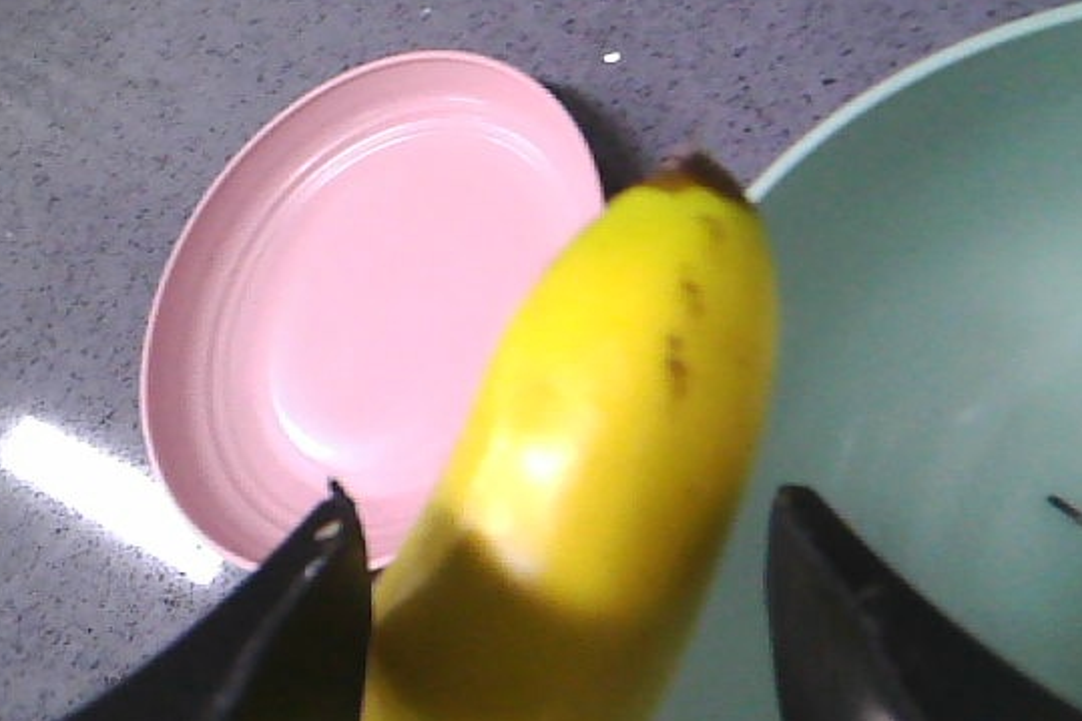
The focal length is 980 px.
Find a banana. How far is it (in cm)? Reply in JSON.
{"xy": [538, 597], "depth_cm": 11.1}
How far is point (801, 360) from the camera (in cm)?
23.2
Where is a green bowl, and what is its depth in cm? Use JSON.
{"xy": [980, 223], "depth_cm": 22.7}
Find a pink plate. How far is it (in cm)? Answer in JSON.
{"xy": [352, 266], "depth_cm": 38.5}
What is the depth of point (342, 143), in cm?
40.5
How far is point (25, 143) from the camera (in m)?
0.540
